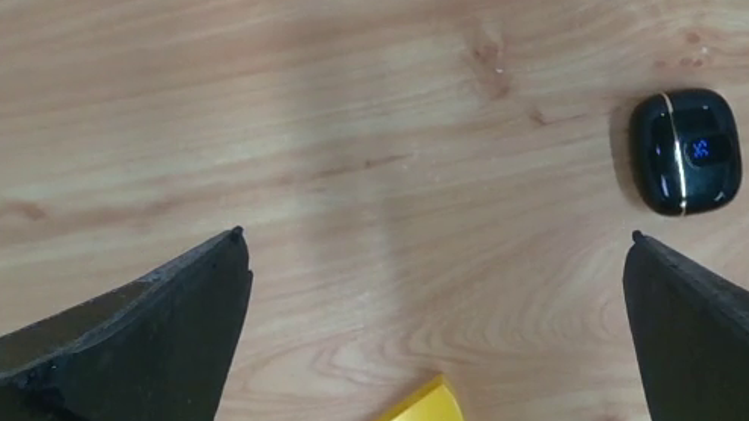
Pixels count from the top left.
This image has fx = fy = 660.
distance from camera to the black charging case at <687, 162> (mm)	269
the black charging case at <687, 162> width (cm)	4.4
